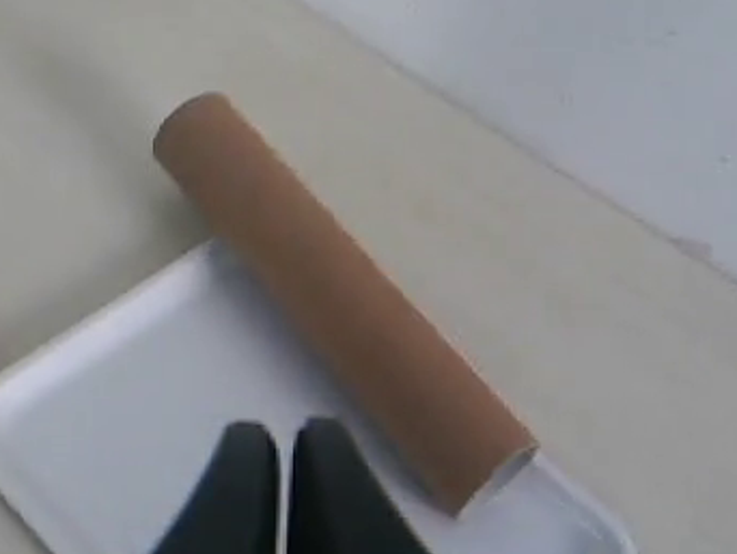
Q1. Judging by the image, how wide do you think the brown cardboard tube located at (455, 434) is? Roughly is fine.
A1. 2 inches

